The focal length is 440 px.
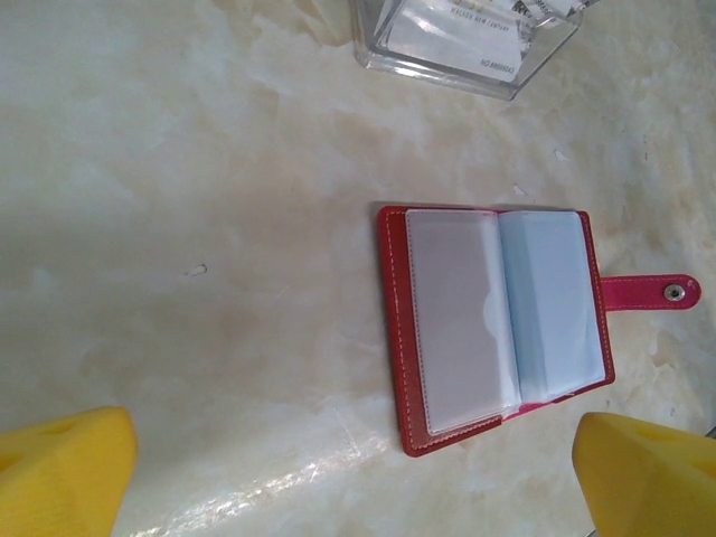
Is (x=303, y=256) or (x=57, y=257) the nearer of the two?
(x=57, y=257)

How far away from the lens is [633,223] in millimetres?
308

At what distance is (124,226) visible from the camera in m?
0.137

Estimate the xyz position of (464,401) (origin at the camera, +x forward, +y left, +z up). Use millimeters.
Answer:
(191, -50, -56)

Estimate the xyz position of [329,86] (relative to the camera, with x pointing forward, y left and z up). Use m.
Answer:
(0.185, 0.009, 0.078)

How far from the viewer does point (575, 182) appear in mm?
275

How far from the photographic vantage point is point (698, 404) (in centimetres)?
32.7

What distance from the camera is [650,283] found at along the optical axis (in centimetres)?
26.2

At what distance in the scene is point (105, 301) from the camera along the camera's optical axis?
132 mm

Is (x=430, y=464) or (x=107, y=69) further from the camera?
(x=430, y=464)

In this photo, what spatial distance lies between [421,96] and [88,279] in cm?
16.4

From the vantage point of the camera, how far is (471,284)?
20.1 centimetres

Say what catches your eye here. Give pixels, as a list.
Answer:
- clear stand [436,69]

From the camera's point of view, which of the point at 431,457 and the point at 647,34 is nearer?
the point at 431,457

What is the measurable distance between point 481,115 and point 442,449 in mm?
170

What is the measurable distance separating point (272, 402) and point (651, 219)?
0.314m

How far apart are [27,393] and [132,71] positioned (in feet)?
0.340

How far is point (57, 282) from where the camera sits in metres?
0.126
